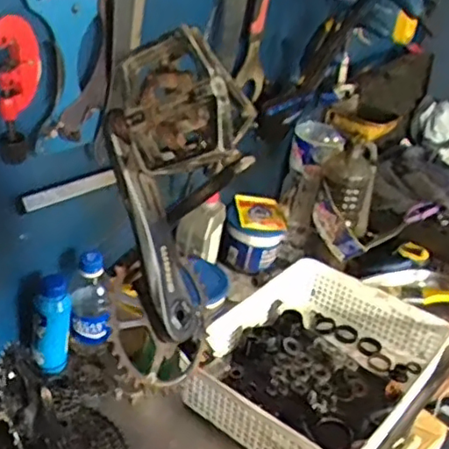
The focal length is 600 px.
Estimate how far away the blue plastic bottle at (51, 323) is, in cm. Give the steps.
Edges: (54, 273), (48, 374)
Actual size ≈ 13.6 cm
Size in pixels = √((54 − 48)² + (374 − 273)²) = 101 px
Distance from the camera = focal length × actual size / size in pixels = 600 × 13.6 / 101 = 80.8 cm
